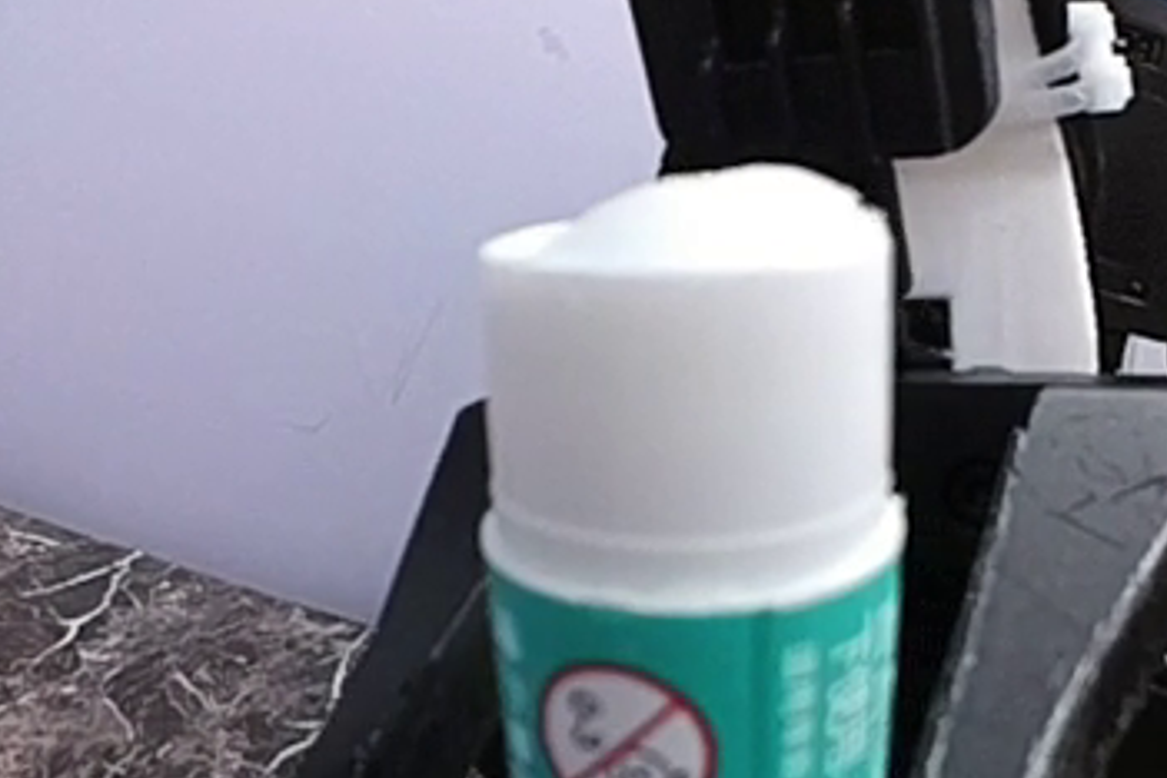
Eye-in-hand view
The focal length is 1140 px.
For a two-finger grasp, how wide is the small white cap located at [686, 337]?
about 1.9cm
Calculate the distance from the glue stick located at [693, 530] to the small white cap located at [686, 337].
about 0.9cm
What depth does the camera see the glue stick located at [693, 530] at?
about 5.1cm
